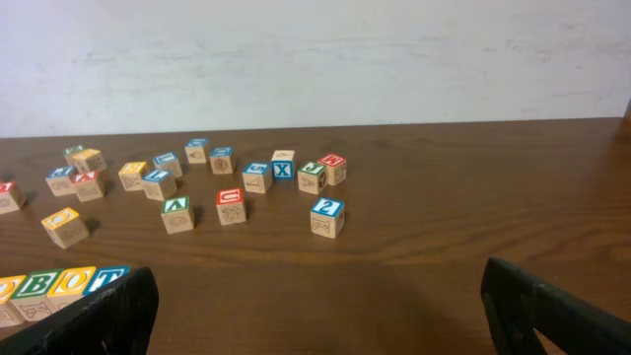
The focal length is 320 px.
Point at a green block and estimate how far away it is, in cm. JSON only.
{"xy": [35, 285], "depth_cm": 27.6}
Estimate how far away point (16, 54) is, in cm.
56.5
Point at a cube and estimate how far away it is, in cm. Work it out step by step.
Pixel: (327, 210)
Endpoints: (322, 234), (331, 199)
Size in the image = √((331 − 322)² + (234 − 199)²) = 36 px
Real size ≈ 4.0 cm
Depth = focal length × real size / size in the image = 320 × 4.0 / 36 = 35.6 cm
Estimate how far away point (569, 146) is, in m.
0.512
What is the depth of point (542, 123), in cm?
59.1
